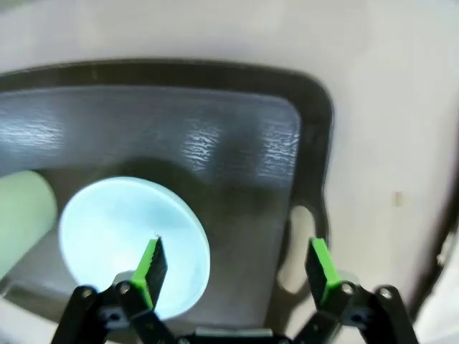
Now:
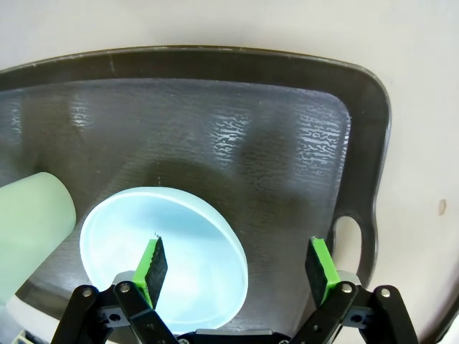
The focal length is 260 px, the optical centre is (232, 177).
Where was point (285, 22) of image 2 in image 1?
[244, 37]
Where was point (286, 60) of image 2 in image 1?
[241, 70]
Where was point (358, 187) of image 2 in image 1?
[307, 179]
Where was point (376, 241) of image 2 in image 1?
[326, 227]
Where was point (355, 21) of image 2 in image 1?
[306, 35]
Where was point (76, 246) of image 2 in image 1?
[56, 240]
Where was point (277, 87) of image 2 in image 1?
[235, 94]
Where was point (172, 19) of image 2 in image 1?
[147, 34]
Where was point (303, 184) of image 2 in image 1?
[258, 177]
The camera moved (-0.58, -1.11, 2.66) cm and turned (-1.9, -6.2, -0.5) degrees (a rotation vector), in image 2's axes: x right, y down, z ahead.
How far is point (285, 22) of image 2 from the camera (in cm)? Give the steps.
In image 1: (244, 37)
Lens distortion: too large to triangulate
Depth by eye ≈ 14.8 cm
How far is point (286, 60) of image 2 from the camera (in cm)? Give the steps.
In image 1: (241, 70)
Lens distortion: too large to triangulate
Depth by eye ≈ 13.3 cm
